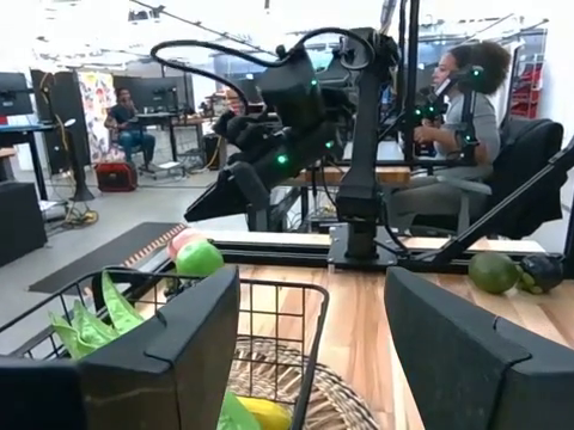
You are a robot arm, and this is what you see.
would 4.4 in of forward travel leave the gripper short of the yellow fruit @ (267, 410)
Yes or no? Answer: Yes.
Could you work out how far sideways the hand needs to shift to line up with the yellow fruit @ (267, 410)? A rough figure will do. Answer: Left 1 in.
by how far is the yellow fruit @ (267, 410) above or below the gripper axis in the wrist cam image
A rough figure will do. Answer: Down 9 in.
